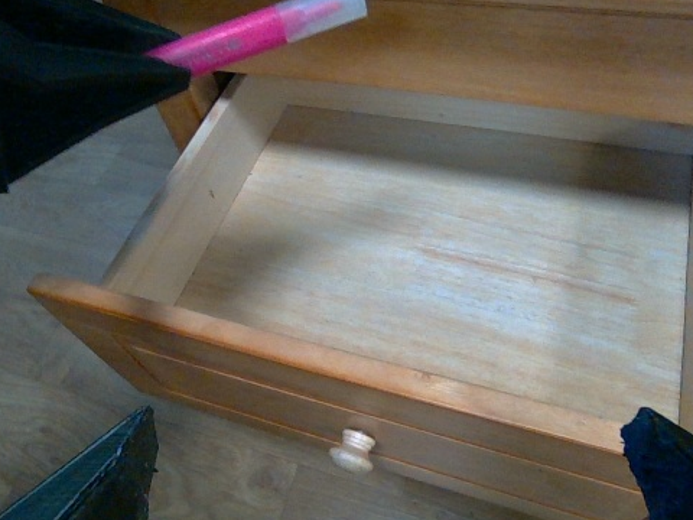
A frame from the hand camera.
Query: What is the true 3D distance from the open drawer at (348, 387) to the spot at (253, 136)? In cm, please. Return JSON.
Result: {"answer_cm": 27}
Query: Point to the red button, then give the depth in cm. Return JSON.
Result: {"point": null, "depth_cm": null}
